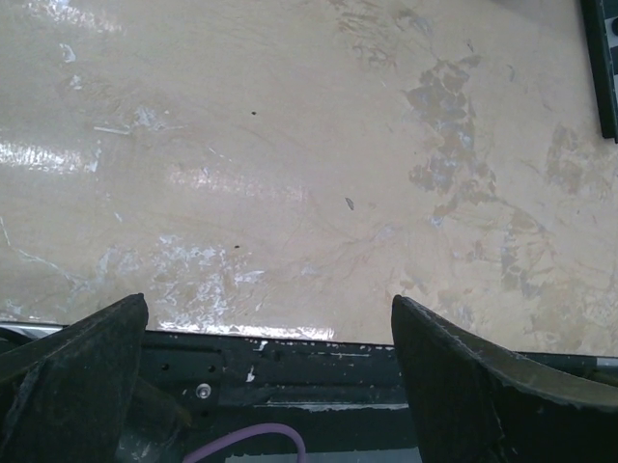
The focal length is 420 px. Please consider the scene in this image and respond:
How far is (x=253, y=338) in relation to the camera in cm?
38.5

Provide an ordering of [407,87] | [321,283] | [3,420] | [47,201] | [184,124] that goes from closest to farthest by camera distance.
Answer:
[3,420], [47,201], [184,124], [321,283], [407,87]

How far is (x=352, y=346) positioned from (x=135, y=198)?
0.256 meters

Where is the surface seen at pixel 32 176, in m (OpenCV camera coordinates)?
(-0.211, -0.042, 0.305)

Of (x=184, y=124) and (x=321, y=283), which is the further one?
(x=321, y=283)

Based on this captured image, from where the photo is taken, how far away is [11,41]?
0.968 feet

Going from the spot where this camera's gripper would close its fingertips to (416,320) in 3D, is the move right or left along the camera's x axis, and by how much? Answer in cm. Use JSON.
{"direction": "right", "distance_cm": 4.6}

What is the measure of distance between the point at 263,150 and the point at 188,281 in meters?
0.135

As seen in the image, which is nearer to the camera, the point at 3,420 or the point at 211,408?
the point at 3,420

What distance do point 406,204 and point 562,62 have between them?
303 mm

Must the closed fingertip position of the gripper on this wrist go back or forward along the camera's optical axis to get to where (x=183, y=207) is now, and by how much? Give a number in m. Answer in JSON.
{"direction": "forward", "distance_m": 0.206}

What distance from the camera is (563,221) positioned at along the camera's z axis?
1.827ft

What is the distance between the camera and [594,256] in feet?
1.927

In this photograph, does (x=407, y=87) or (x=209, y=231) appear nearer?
(x=209, y=231)

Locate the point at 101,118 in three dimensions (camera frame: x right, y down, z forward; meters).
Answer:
(-0.166, -0.091, 0.323)

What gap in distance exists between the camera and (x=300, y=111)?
394mm

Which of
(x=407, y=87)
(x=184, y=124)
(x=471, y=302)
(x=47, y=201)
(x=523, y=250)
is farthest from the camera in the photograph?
(x=523, y=250)

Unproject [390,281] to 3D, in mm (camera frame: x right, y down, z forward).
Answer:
(86, 53, 447)

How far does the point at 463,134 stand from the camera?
1.569ft

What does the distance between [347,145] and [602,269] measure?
0.438m

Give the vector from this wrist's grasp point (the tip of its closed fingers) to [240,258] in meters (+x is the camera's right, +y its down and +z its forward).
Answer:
(-0.048, -0.001, 0.229)

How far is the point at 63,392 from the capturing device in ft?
0.286

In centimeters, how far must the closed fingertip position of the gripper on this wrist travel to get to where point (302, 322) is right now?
26.6

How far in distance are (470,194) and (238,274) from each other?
28.6cm

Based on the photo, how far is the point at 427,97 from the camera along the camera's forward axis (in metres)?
0.455

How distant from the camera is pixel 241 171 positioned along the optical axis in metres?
0.373

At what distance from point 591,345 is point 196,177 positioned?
1.929 feet
